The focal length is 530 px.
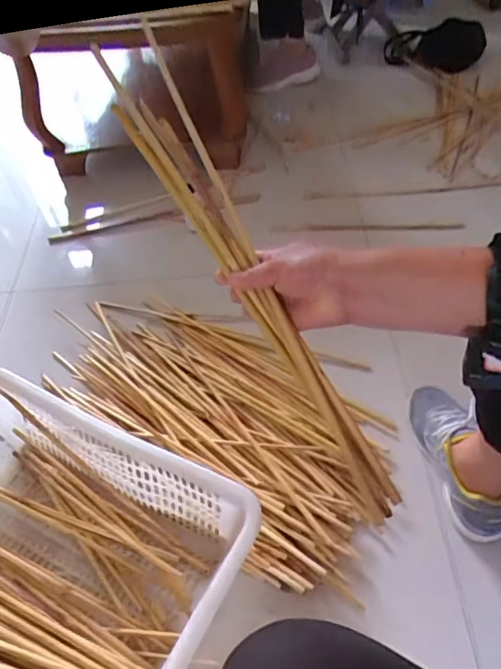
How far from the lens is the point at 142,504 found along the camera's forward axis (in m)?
0.817

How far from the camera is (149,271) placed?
1273 millimetres

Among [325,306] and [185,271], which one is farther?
[185,271]

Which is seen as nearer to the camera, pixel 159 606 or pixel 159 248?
pixel 159 606

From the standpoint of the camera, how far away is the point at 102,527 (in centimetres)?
78.7

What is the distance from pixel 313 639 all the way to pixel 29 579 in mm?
538

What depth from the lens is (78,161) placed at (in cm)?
151.6

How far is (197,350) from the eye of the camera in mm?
1048

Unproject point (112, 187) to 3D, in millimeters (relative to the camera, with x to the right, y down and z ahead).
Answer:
(-402, -427, 1552)

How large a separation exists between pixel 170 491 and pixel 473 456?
1.408 ft

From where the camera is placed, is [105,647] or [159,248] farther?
[159,248]

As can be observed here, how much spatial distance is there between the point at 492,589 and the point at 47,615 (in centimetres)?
61.6

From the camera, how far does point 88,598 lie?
28.84 inches

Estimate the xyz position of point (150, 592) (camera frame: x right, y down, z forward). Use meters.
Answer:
(-0.141, 0.364, 0.752)

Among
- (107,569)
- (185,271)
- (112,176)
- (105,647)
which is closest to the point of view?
(105,647)

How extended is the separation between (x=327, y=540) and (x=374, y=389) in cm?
33.5

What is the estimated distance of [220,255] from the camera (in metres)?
0.496

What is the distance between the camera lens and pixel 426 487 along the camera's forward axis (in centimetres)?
85.4

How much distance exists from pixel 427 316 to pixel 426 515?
530mm

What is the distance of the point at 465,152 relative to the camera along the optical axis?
1425 mm

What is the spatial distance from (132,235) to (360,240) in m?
0.578

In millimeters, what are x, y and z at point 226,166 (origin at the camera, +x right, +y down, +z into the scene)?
(-71, -504, 1603)

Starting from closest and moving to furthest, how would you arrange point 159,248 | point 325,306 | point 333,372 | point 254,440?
point 325,306
point 254,440
point 333,372
point 159,248
